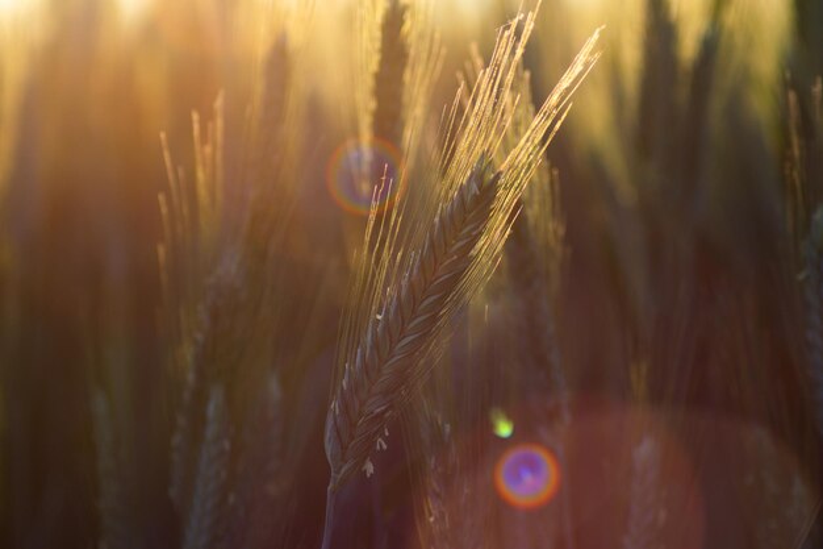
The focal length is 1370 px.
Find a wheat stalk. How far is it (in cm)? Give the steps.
Location: (438, 262)
Edges: (324, 543), (533, 13)
Size in the image = √((533 - 324)² + (543 - 13)²) = 570 px
Real size ≈ 14.6 cm
Depth = focal length × real size / size in the image = 1370 × 14.6 / 570 = 35.1 cm
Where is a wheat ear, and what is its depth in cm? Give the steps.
Location: (405, 329)
Edges: (331, 485), (487, 166)
Size in the image = √((487 - 331)² + (485 - 166)²) = 355 px
Real size ≈ 9.0 cm
Depth = focal length × real size / size in the image = 1370 × 9.0 / 355 = 34.7 cm
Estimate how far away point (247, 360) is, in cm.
44.5
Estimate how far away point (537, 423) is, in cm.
46.3
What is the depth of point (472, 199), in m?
0.337
